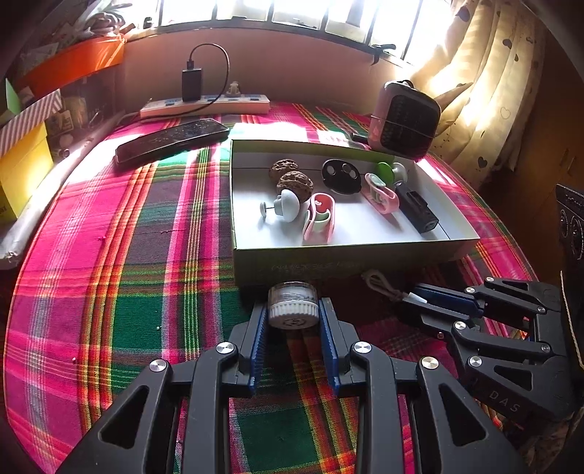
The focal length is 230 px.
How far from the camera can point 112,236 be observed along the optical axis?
0.144 m

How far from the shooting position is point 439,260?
0.591ft

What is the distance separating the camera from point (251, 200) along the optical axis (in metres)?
0.193

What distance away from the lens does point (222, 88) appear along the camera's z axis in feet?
1.423

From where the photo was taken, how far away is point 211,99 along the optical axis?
0.330 metres

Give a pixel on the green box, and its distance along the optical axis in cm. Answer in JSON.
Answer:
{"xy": [339, 264], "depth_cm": 13.7}

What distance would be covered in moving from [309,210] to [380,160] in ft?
0.485

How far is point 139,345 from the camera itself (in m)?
0.102

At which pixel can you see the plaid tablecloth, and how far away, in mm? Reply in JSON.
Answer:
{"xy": [120, 277], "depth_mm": 125}

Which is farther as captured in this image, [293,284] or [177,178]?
[177,178]

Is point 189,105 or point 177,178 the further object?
point 189,105

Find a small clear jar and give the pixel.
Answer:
(292,305)

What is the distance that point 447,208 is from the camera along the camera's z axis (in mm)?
218

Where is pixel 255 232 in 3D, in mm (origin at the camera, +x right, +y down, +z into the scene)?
(-28, -11, 169)

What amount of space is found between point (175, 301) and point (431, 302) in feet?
0.558

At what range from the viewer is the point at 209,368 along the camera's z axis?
65mm

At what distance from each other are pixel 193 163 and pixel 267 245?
0.477ft

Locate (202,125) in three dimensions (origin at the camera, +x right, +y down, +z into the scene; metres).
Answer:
(-0.131, -0.180, 0.276)

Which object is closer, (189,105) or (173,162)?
(173,162)

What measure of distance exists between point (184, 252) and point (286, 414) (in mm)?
126
